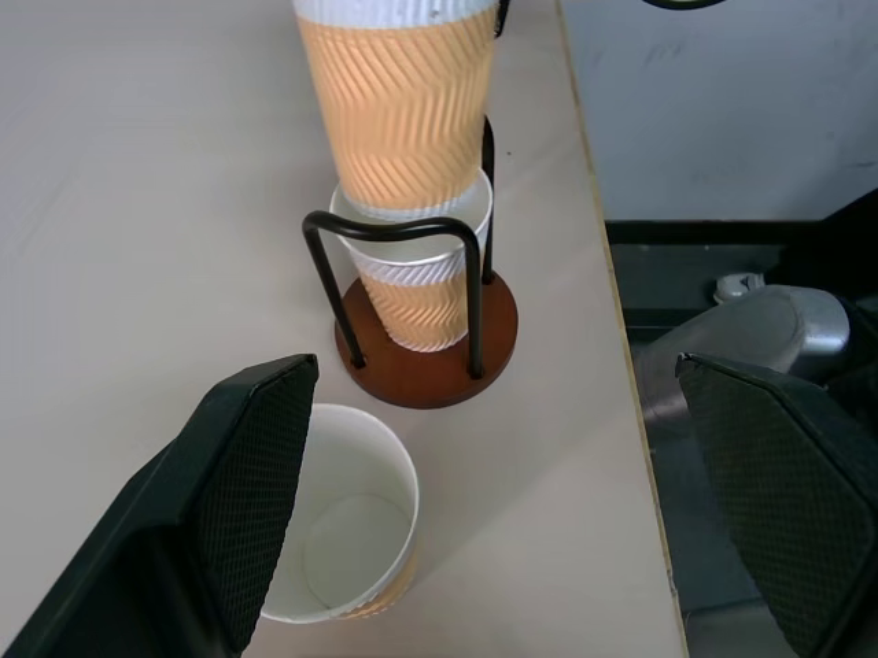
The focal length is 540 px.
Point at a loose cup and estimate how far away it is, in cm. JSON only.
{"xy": [340, 532], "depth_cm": 25.0}
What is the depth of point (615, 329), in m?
0.297
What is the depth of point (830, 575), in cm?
6.4
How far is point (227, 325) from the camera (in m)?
0.310
